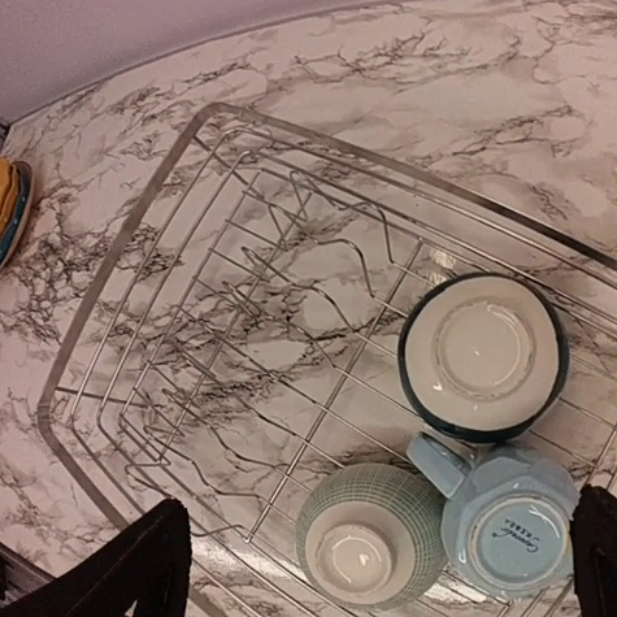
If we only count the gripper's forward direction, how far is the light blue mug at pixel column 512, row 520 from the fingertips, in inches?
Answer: 2.2
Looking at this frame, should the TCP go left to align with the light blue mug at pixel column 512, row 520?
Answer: Nope
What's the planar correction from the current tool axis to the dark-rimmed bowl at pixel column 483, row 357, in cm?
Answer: right by 6.1 / down by 4.7
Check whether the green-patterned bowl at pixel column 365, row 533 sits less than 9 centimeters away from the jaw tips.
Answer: Nope
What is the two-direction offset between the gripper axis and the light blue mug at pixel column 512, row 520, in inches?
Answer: right by 2.4 / down by 3.1
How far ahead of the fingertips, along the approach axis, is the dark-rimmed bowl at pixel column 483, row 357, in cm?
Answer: 14.3
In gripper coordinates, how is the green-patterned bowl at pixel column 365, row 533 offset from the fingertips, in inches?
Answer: left by 0.2 / down by 5.4 / forward by 3.7
